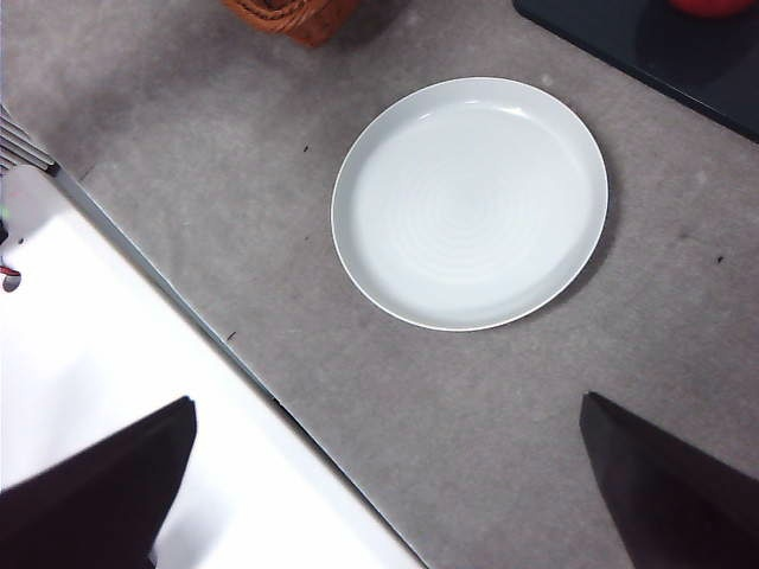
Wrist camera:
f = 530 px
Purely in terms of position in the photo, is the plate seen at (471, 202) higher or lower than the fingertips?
higher
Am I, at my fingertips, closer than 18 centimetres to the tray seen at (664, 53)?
no
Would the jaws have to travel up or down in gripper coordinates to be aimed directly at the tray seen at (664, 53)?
up
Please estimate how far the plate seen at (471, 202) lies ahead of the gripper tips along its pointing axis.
26.5 centimetres
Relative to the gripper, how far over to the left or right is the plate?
right: 5.7 centimetres
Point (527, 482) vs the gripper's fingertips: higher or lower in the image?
lower
